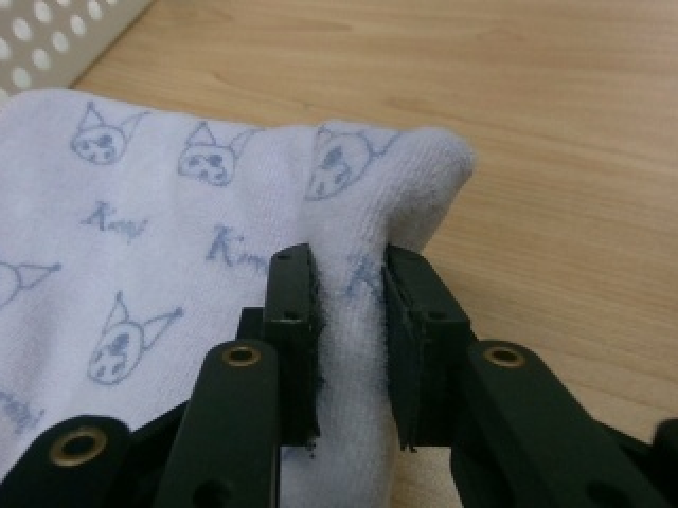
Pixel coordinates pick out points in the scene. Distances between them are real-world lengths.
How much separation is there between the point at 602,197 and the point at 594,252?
0.02m

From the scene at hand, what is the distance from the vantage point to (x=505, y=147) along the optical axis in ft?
0.61

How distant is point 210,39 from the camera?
9.82 inches

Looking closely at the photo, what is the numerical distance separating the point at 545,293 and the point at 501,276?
14 mm

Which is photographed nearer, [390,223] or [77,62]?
[390,223]

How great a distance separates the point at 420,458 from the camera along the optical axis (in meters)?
0.12

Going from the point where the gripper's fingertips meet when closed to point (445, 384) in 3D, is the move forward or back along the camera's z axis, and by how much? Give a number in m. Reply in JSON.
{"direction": "back", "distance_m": 0.039}

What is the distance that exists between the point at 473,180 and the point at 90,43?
21.3 centimetres

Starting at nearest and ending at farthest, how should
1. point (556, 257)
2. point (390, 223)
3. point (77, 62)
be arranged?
point (390, 223), point (556, 257), point (77, 62)

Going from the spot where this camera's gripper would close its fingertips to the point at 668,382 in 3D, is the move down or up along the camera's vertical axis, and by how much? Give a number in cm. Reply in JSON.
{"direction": "down", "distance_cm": 2.8}

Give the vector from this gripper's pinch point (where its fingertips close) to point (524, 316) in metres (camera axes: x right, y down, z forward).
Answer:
(0.056, 0.013, 0.032)

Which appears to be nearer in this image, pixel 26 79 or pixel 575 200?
pixel 575 200

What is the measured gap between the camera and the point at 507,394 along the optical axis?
62 millimetres

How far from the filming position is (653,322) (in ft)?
0.46

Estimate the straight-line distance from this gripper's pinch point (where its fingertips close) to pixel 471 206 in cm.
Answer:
7.8

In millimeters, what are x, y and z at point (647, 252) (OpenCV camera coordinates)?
(98, 0, 154)

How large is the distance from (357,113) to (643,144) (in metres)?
0.11

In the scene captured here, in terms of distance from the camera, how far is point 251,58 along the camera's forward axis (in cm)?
23.5

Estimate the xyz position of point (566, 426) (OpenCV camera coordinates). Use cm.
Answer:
(2.7, 2.1, 5.7)

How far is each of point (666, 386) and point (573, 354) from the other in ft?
0.08

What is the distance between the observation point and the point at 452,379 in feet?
0.24

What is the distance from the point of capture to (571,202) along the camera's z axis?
0.549 feet

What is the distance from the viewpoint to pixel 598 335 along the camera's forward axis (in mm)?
140

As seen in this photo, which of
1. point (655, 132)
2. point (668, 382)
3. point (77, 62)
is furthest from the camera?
point (77, 62)

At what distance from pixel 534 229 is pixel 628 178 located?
1.63 inches

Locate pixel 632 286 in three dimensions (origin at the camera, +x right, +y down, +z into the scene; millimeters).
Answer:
(89, 10, 148)
